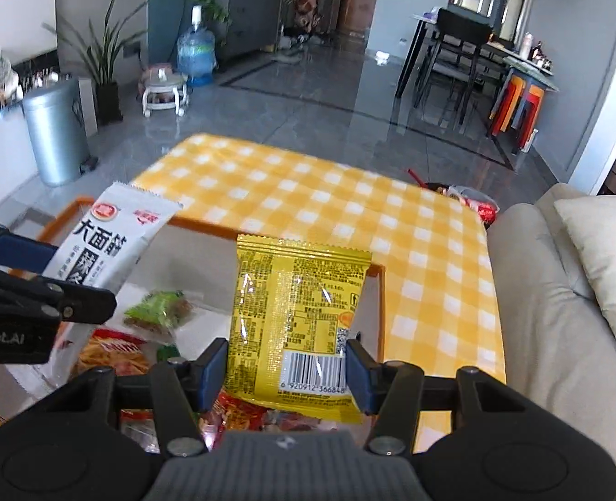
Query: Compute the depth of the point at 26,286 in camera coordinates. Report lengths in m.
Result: The point at 26,286 sits about 0.091 m away.
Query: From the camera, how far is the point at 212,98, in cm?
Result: About 190.6 cm from the camera.
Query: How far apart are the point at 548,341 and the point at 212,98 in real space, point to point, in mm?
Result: It comes to 2057 mm.
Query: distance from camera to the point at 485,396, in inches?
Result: Estimated at 3.0 in.
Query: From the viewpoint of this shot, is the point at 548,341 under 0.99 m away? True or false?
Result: true
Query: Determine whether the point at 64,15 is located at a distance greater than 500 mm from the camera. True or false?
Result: true
